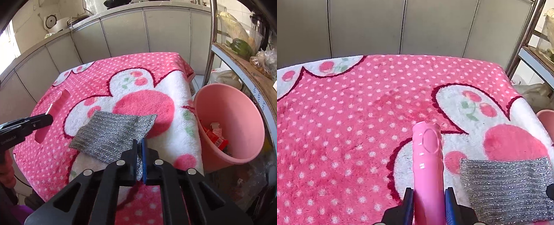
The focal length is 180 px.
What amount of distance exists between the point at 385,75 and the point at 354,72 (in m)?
0.06

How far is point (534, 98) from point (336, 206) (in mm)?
700

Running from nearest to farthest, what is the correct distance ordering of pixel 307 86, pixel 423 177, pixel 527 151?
pixel 423 177, pixel 527 151, pixel 307 86

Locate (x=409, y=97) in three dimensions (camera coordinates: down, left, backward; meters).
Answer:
(-0.022, 0.009, -0.276)

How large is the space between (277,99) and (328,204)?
0.22 metres

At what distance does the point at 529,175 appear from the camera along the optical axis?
0.19 metres

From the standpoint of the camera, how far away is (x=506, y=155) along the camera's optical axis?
8.47 inches

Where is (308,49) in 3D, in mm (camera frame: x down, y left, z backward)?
(-384, 601, -868)

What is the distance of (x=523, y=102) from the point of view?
0.30m

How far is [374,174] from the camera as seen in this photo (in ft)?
0.59

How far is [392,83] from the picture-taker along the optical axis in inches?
11.81

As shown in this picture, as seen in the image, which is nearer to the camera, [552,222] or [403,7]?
[552,222]

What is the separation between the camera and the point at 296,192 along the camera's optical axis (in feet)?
0.49

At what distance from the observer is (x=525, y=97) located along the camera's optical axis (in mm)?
585

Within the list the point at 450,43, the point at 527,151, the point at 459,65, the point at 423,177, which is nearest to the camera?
the point at 423,177

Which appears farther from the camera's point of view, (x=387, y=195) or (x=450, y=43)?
(x=450, y=43)

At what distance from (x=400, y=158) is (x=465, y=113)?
0.12 metres

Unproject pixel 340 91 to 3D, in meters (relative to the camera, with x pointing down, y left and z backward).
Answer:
(-0.036, 0.118, -0.271)

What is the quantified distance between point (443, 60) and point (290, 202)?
1.143 ft

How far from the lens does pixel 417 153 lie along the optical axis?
0.432 feet

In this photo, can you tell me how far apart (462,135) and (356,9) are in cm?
88.2

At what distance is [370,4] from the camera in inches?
31.44

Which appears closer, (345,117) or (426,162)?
(426,162)
